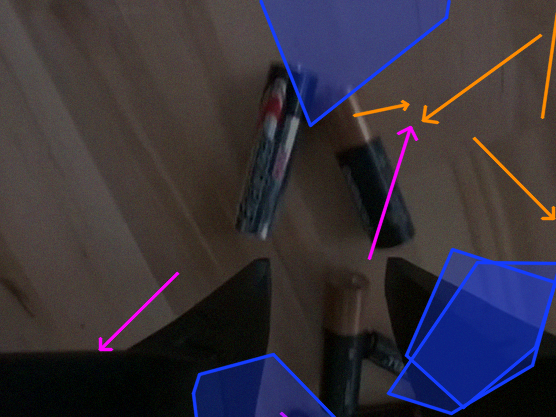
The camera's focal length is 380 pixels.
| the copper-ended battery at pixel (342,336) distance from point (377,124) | 7.3cm |
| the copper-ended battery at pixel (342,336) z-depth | 13.0cm |
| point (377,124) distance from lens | 11.6cm |
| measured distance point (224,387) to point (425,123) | 9.5cm |
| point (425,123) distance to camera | 11.4cm |
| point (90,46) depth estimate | 11.8cm |
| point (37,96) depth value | 12.3cm |
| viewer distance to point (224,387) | 6.1cm |
